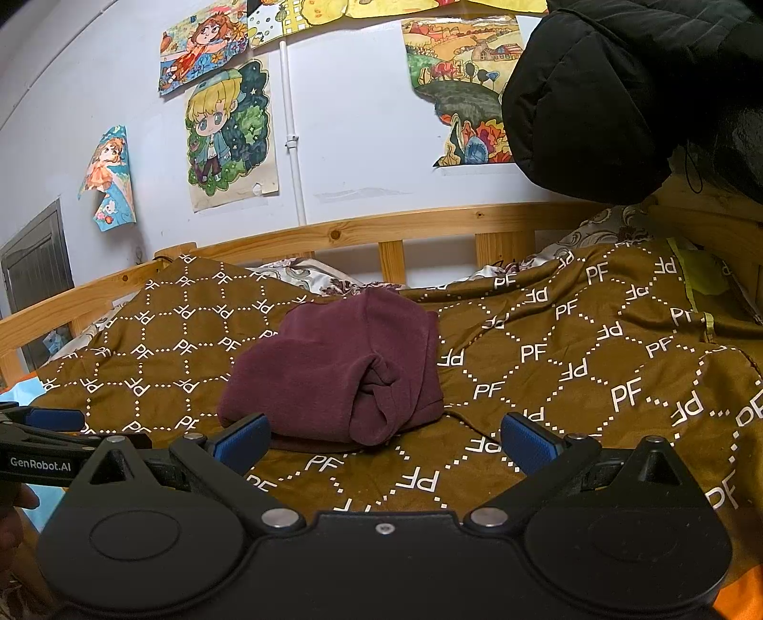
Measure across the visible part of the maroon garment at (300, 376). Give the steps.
True size ≈ 22.7 cm
Edges: (225, 388), (435, 357)
Apparent size = √((435 − 225)² + (388 − 357)²) = 212 px
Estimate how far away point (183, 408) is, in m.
0.410
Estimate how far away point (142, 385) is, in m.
0.400
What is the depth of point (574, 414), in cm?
29.3
